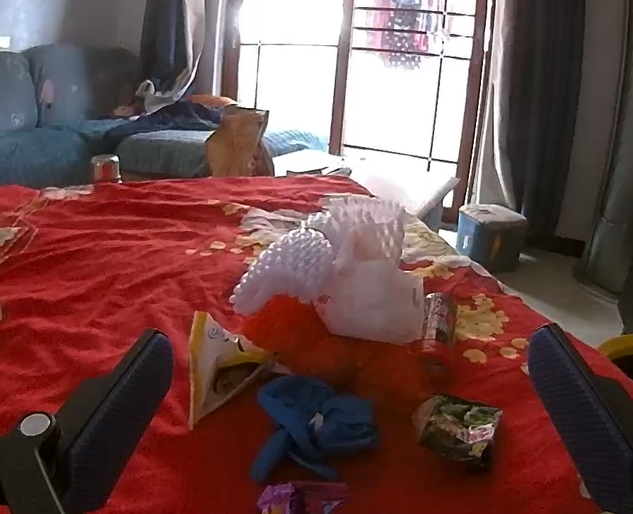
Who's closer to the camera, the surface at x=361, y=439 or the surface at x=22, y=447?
the surface at x=22, y=447
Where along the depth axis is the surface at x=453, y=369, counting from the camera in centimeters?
31.7 centimeters
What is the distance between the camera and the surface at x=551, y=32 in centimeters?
160.0 centimeters
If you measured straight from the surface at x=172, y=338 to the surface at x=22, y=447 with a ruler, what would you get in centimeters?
28.8 centimeters
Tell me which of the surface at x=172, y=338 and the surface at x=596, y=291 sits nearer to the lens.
the surface at x=172, y=338
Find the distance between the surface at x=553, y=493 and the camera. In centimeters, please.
20.2 centimeters
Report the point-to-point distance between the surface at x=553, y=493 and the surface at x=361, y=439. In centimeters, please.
12.2 centimeters
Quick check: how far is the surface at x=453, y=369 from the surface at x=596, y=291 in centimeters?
175.0 centimeters
